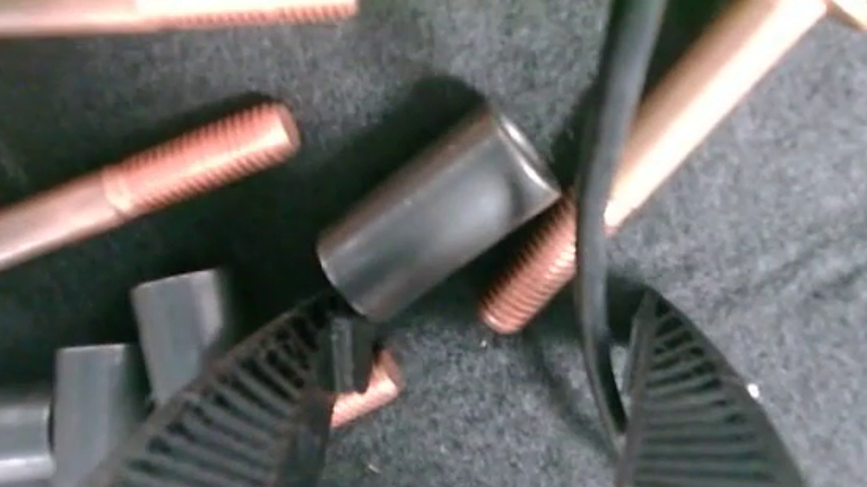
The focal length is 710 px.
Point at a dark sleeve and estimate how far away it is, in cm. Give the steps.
Pixel: (439, 210)
Endpoints: (332, 286), (532, 145)
Apparent size = sqrt((532 - 332)^2 + (286 - 145)^2) = 245 px
True size: about 4.0 cm
Distance = focal length * true size / apparent size = 710 * 4.0 / 245 = 11.6 cm
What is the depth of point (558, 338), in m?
0.130
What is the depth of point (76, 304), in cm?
13.6
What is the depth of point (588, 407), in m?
0.135
